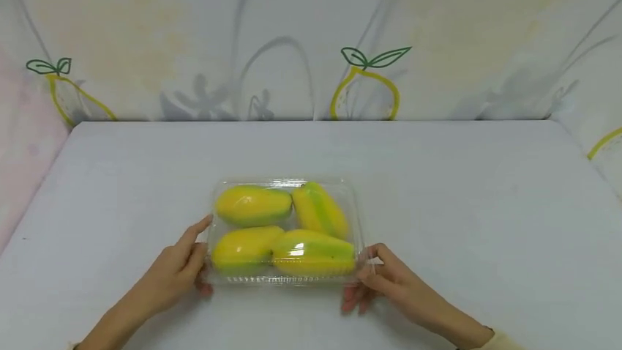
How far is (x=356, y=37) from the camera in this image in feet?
1.86

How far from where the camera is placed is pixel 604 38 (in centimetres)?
59.7

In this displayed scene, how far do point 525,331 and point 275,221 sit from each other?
35.3 centimetres

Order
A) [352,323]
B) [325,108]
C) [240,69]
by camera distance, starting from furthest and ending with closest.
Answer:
[325,108] → [240,69] → [352,323]

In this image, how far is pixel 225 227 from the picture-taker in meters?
0.47

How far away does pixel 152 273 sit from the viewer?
398 mm

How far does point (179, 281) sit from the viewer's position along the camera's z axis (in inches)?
15.66

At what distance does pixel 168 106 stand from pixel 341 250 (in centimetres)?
45.8

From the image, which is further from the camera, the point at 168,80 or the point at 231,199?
the point at 168,80

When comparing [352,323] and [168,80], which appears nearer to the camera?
[352,323]

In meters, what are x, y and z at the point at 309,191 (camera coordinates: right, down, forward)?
(-0.003, 0.026, 0.493)

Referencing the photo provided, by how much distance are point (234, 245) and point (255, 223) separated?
0.144ft

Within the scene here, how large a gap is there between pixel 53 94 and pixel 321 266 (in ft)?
2.05

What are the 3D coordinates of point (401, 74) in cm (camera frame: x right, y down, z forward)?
(15.8, -19.7, 62.0)

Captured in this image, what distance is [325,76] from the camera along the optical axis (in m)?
0.63

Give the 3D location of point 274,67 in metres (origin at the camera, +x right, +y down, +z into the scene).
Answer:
(-0.066, -0.212, 0.602)

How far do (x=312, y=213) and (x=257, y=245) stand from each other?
0.309 feet

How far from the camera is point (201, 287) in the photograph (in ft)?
1.44

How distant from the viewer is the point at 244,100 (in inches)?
25.76

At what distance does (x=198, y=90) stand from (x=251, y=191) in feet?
0.91

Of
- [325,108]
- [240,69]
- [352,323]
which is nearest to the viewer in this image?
[352,323]

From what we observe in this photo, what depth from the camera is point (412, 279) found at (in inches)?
16.23
